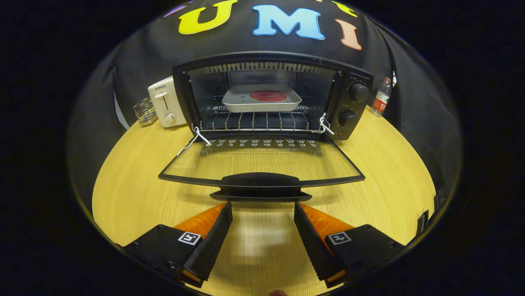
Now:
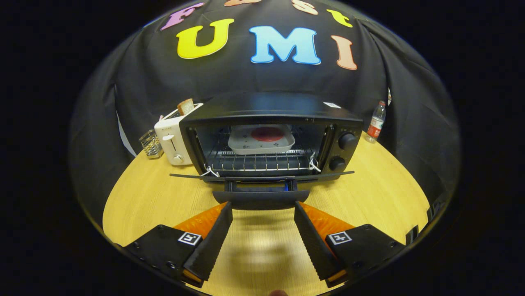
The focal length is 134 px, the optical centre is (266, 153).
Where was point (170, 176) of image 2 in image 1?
[159, 142]
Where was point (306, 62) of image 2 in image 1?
[310, 36]
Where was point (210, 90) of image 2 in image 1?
hidden
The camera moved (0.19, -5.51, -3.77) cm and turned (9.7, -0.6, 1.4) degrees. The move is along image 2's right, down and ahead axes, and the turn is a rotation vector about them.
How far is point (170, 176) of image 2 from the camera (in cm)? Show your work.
Same point in image 1: (159, 142)
Lens distortion: too large to triangulate
Estimated depth ≈ 30.8 cm
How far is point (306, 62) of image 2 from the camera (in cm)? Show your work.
Same point in image 1: (310, 36)
Lens distortion: too large to triangulate
Estimated depth ≈ 50.8 cm
